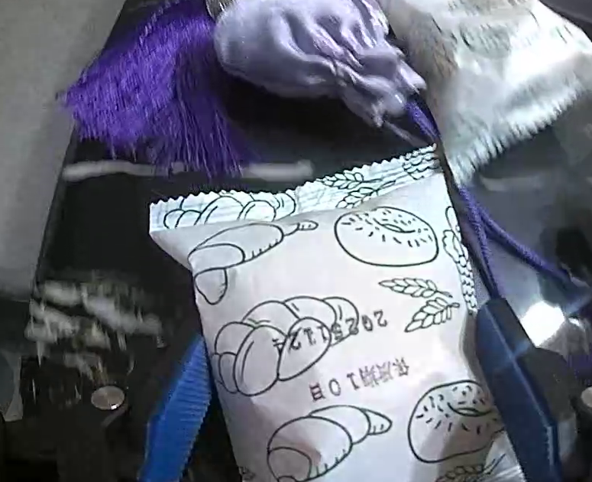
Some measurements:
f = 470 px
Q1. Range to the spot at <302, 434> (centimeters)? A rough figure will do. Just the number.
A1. 9

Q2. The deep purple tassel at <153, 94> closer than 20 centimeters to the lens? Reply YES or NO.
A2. YES

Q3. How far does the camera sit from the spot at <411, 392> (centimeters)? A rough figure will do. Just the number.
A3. 9

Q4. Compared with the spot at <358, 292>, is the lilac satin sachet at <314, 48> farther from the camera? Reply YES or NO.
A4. YES

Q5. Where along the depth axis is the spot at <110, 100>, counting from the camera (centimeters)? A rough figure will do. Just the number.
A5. 16

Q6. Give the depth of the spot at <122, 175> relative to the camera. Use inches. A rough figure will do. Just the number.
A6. 6

